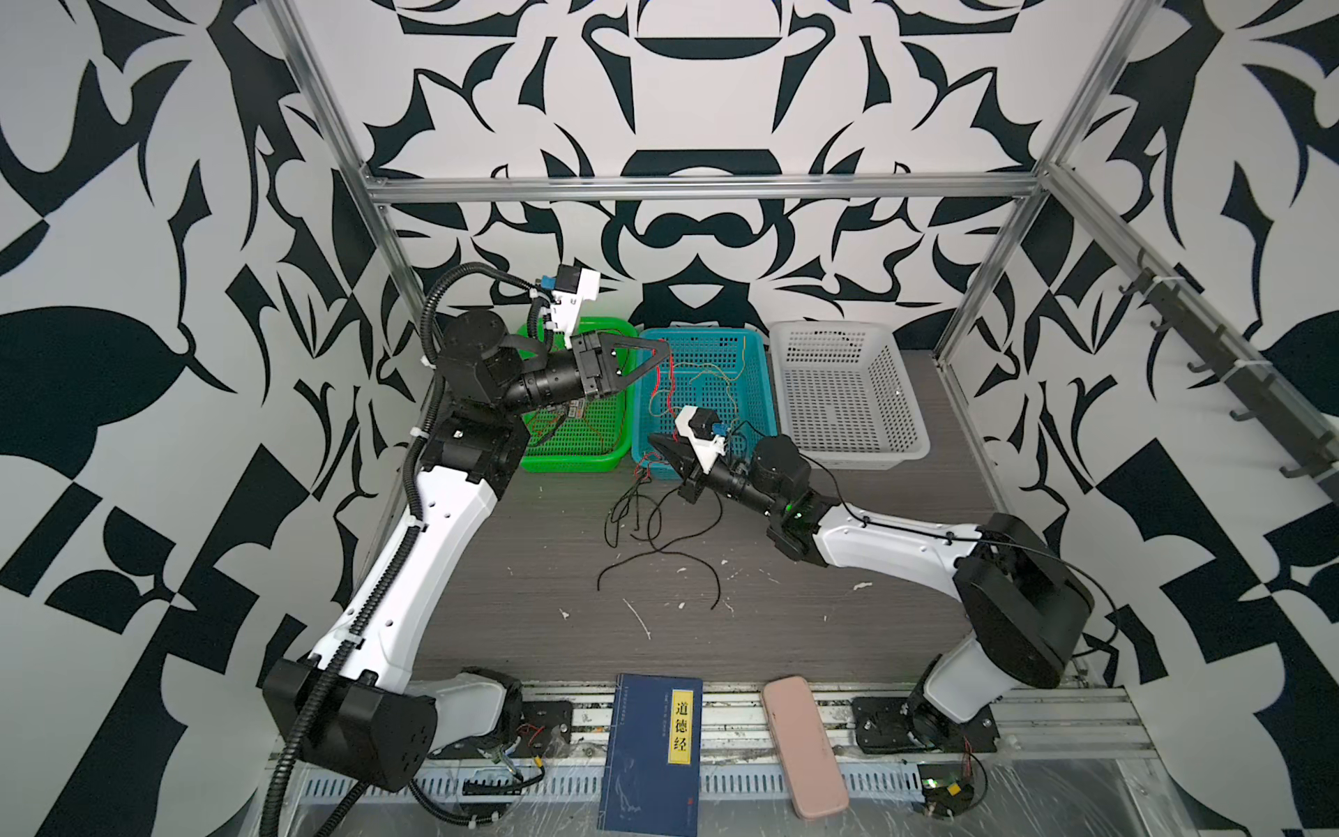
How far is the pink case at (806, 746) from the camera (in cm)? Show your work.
Opposite edges: (780, 753), (831, 738)
Real size: about 7.3 cm
Size in pixels = sqrt((831 - 780)^2 + (753 - 738)^2) = 53 px
Focal length: about 530 px
Depth = focal length * real size / size in pixels = 530 * 7.3 / 53 = 73.0 cm
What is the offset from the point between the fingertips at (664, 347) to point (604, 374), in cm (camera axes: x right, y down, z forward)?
-6.3, 3.3, -3.1
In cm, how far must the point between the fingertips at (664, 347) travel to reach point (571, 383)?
11.3
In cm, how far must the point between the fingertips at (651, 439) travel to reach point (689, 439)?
11.3
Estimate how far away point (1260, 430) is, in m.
0.579
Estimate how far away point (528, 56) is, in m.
0.808
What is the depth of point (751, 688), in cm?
80.9
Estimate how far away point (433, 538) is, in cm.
45.2
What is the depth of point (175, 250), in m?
0.601
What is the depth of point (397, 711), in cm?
40.7
